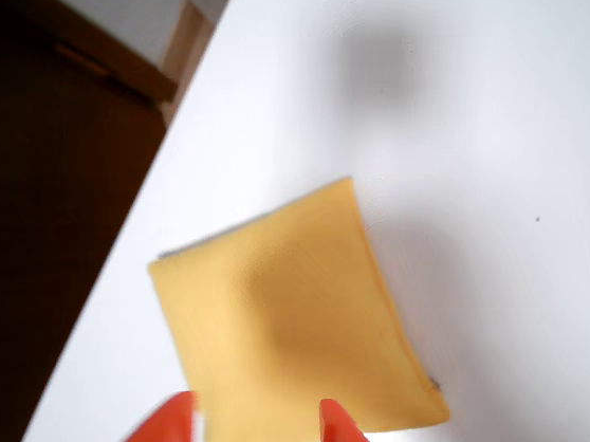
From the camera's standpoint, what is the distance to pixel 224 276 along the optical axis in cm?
16.6

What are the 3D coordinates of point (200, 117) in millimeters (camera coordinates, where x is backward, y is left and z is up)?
(-174, 44, 48)

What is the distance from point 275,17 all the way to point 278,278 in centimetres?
11.7

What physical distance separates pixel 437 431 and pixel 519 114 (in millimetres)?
131

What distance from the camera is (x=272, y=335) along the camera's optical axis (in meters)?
0.16

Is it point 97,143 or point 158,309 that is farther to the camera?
point 97,143

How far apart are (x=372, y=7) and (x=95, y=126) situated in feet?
1.14

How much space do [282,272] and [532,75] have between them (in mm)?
127

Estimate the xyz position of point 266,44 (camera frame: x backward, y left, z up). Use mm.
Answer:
(-168, 13, 79)

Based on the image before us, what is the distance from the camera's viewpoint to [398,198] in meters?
0.15

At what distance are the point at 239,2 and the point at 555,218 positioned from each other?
6.40 inches

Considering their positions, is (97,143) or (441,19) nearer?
(441,19)

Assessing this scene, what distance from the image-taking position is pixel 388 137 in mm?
155

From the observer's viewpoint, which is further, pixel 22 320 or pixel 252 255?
pixel 22 320

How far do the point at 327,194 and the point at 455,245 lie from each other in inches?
2.21

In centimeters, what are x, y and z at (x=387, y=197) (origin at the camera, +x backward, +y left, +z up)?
(-15.5, -3.9, 1.0)

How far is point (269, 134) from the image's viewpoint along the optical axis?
16.6cm

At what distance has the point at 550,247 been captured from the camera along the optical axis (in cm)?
14.2

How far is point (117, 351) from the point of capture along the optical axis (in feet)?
0.59

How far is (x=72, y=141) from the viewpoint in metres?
0.38

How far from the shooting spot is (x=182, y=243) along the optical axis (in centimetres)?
17.4
